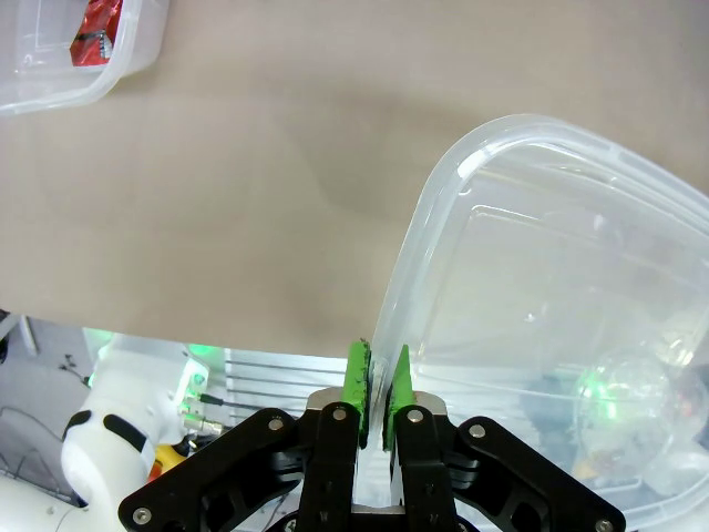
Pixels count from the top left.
Depth estimate for point (322, 303), please. 0.368 meters
Can you tell how far point (117, 163) is from the camera? 0.296 meters
Based on this photo, what's the distance between point (117, 163) and point (157, 164)? 0.040 meters
How far off is point (180, 274) from whoever took this picture? 0.348 meters
how far is point (96, 454) from point (133, 101) in real life 0.357 meters
Quick one: depth of point (96, 454)? 0.339 meters
Say the depth of point (133, 101). 0.273 meters
Please verify whether the lens is less than 0.2 meters from point (157, 164). (Y/N) N
